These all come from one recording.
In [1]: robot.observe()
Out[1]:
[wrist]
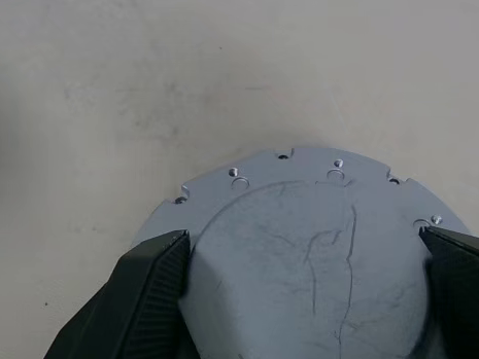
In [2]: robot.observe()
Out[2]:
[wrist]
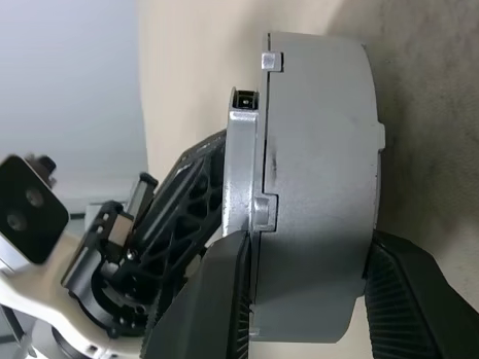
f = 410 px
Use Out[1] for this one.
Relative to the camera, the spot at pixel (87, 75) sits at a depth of 17 cm.
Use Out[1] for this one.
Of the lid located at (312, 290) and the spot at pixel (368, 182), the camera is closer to the lid located at (312, 290).
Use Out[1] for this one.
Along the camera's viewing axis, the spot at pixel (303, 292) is 9 cm out.
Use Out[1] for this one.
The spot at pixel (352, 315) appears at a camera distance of 8 cm.
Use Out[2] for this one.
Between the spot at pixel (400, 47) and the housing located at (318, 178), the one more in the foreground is the housing located at (318, 178).
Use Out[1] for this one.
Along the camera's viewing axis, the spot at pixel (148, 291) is 7 cm out.
